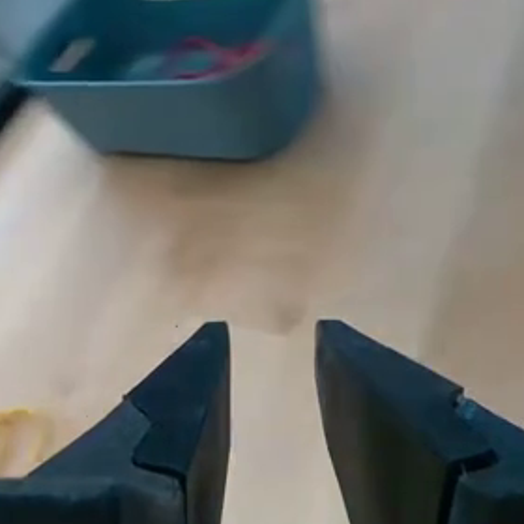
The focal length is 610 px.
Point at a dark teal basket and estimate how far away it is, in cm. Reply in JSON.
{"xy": [146, 92], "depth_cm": 27.1}
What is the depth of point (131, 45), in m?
0.382
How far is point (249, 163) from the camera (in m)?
0.301
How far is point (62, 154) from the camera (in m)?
0.367
